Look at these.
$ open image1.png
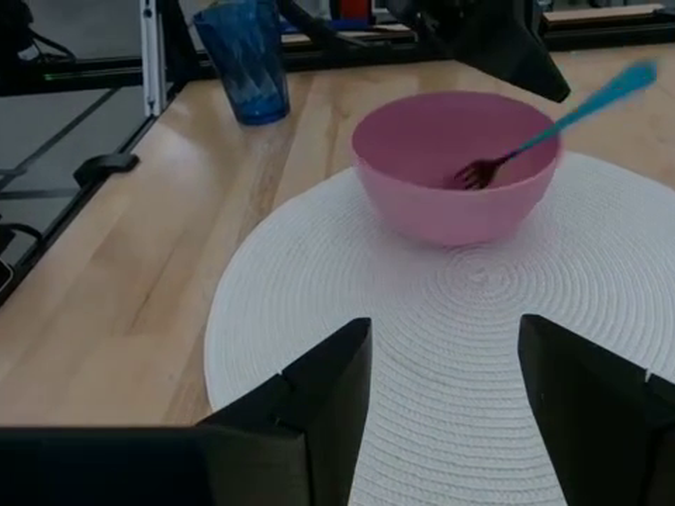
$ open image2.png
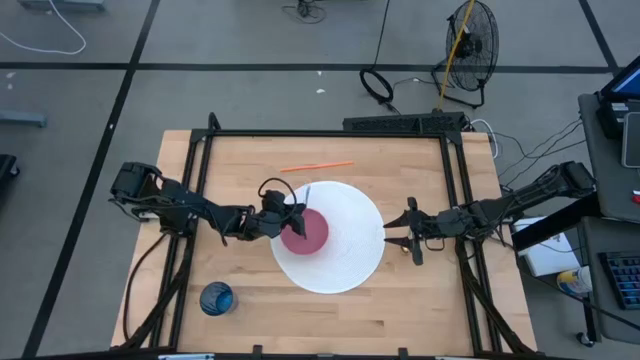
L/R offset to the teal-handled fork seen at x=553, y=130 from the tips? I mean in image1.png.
9.3 cm right

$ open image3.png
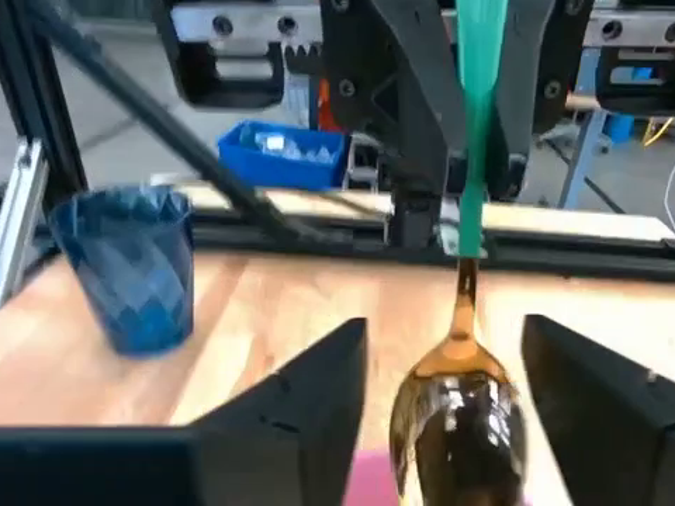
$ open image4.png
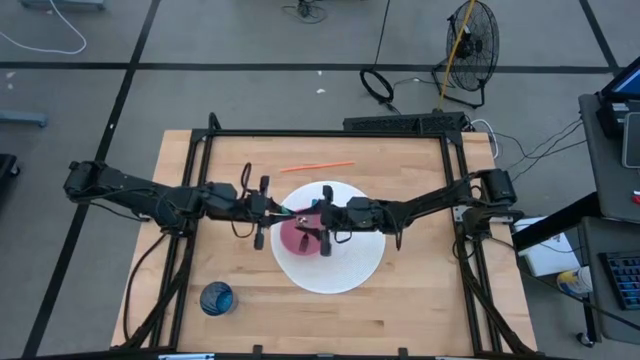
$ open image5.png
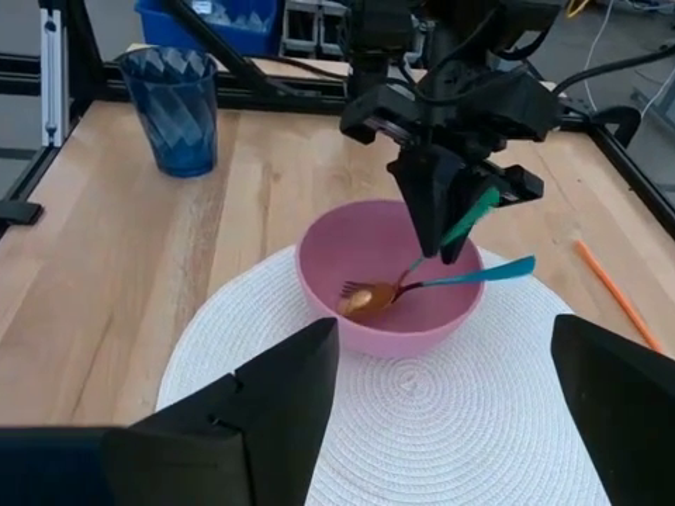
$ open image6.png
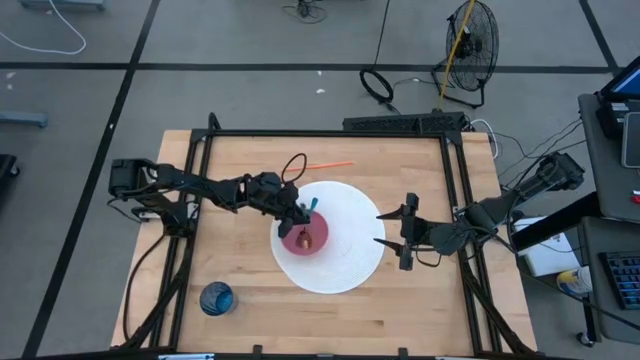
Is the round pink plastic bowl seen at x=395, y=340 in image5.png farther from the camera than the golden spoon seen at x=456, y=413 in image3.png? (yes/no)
yes

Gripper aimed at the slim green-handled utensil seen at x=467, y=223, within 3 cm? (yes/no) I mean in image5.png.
no

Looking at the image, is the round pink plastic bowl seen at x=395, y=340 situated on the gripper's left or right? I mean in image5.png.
left

